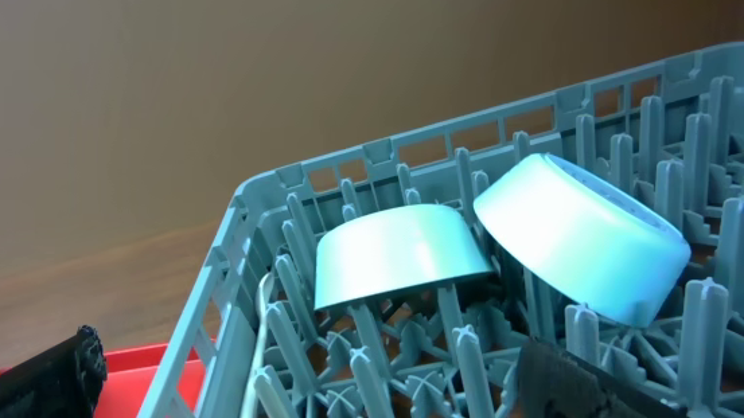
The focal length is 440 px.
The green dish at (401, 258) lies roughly 164mm from the fingertips.
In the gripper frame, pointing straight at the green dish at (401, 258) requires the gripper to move down.
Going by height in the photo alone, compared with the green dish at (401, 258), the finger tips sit lower.
